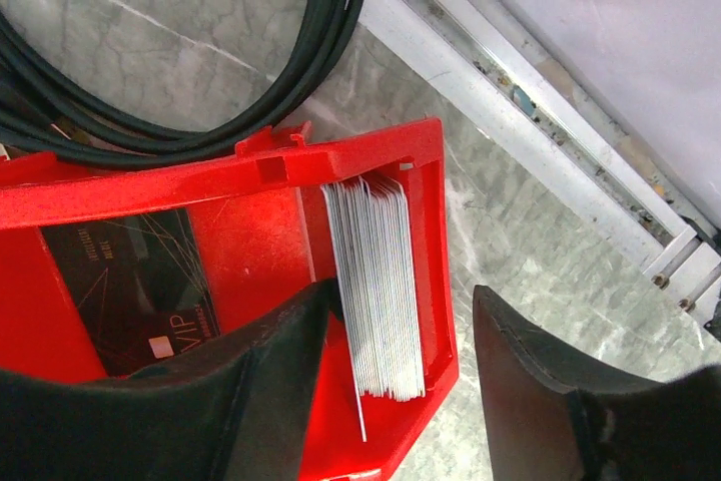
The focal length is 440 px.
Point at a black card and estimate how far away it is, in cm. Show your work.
Position in the image: (128, 261)
Edges: (75, 305), (199, 255)
Span in the image = sqrt((199 - 75)**2 + (305 - 255)**2) = 134 px
Actual span ~ 5.6 cm
Distance = focal length * actual span / span in the image = 440 * 5.6 / 134 = 18.4 cm
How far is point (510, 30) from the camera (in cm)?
21.5
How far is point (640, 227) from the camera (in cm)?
25.2
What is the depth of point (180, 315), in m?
0.19
